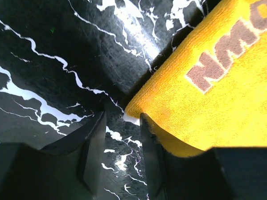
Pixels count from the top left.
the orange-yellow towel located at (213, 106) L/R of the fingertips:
Right
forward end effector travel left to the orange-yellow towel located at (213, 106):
1.9 centimeters
